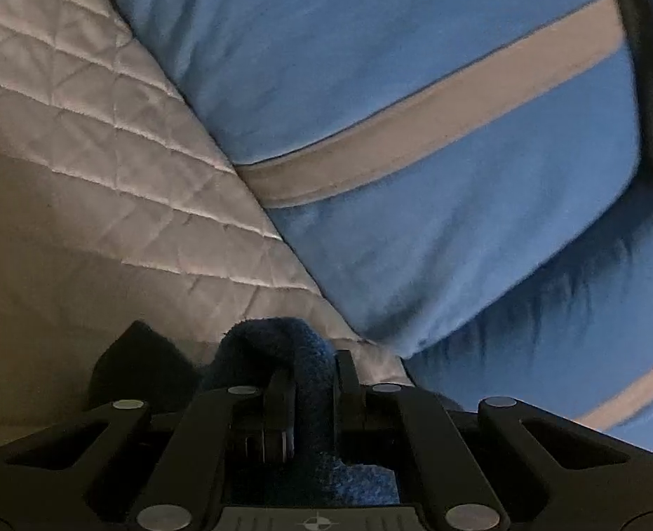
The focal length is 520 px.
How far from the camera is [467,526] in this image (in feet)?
0.188

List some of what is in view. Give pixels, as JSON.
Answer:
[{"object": "towel", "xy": [315, 466]}]

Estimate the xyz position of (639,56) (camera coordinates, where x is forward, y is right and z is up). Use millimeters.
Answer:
(328, 248, 160)

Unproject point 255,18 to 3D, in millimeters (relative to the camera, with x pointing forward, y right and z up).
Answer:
(268, -40, 140)

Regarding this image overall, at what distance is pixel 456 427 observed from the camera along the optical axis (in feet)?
0.296

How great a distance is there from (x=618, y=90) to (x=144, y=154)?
1.116ft

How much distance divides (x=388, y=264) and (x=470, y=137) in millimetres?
108

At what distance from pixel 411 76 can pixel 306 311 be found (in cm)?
18.1

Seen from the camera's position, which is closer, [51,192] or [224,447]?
[224,447]

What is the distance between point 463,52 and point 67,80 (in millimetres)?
234

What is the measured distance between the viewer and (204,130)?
336 mm

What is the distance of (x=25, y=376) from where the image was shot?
0.184 meters

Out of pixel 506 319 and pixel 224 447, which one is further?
pixel 506 319

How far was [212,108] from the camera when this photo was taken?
31.7 centimetres

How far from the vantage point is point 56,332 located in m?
0.204

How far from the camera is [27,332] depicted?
0.628 feet

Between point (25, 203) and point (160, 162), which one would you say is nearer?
point (25, 203)

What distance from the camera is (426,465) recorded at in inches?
2.82
